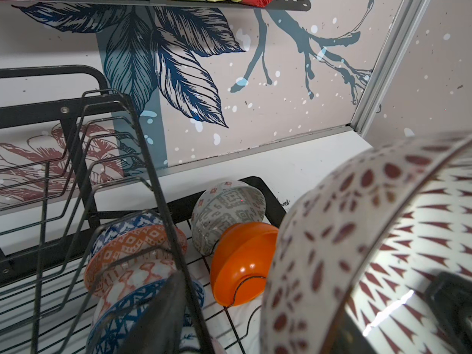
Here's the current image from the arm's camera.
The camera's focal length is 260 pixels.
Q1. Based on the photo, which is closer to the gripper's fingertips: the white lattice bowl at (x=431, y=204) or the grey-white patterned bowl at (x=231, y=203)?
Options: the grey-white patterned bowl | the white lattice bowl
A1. the white lattice bowl

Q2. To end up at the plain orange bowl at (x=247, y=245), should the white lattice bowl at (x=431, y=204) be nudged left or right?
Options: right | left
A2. left

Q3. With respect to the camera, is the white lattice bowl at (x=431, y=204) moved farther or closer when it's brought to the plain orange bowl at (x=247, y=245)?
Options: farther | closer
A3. farther

